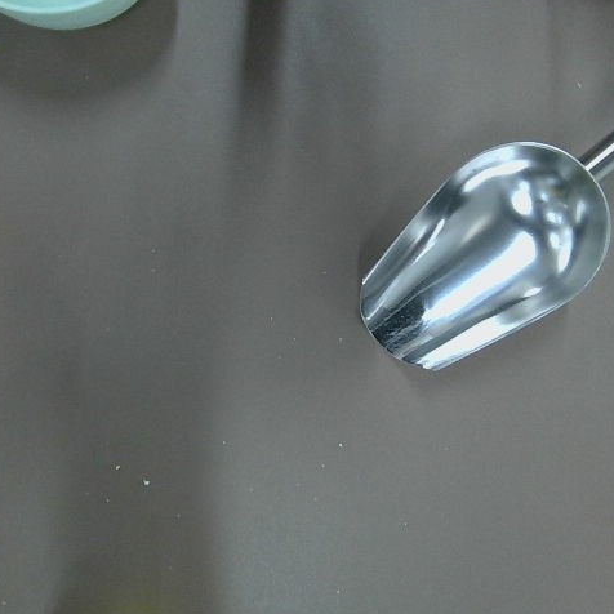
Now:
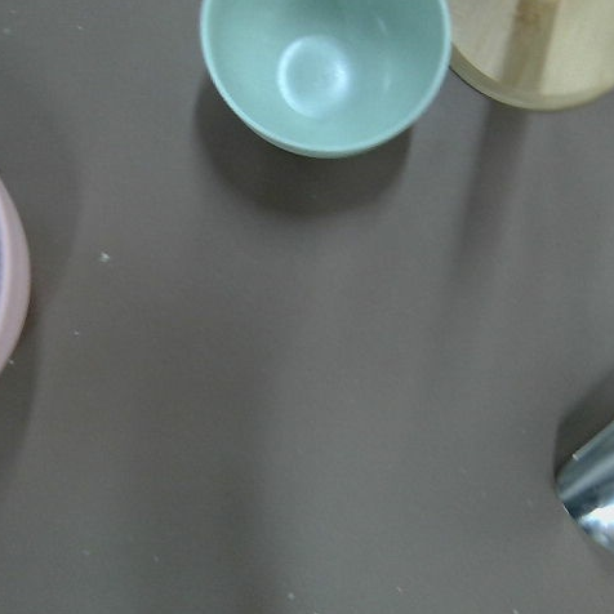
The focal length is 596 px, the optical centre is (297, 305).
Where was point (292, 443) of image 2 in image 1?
[100, 320]
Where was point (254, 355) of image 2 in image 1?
[50, 241]
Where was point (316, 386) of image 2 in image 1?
[116, 261]
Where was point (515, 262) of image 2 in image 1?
[295, 111]
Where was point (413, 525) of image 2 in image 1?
[232, 379]
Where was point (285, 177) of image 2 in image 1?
[55, 62]
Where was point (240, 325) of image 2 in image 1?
[31, 214]
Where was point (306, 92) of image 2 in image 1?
out of view
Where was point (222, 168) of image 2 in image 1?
out of view
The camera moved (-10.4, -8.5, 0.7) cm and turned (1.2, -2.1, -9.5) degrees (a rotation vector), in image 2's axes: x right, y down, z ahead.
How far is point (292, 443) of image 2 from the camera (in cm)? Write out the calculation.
In image 1: (100, 320)
Lens distortion: small
With the camera's turn undone = (100, 320) rotated by (-1.2, 2.1, 9.5) degrees = (123, 302)
Shift in x = 123 - 292 = -169 px
Pixels from centre = 123 - 297 = -174 px
Depth = (focal length * move right - pixels from centre * move ahead) / shift = (596 * (-10.4) - (-174) * 0.7) / (-169) = (-6198.4 - (-121.8)) / (-169) = -6076.6 / (-169) = 36.0 cm
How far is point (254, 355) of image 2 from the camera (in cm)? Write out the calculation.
In image 1: (50, 241)
Lens distortion: small
With the camera's turn undone = (50, 241) rotated by (-1.2, 2.1, 9.5) degrees = (88, 217)
Shift in x = 88 - 254 = -166 px
Pixels from centre = 88 - 297 = -209 px
Depth = (focal length * move right - pixels from centre * move ahead) / shift = (596 * (-10.4) - (-209) * 0.7) / (-166) = (-6198.4 - (-146.3)) / (-166) = -6052.1 / (-166) = 36.5 cm
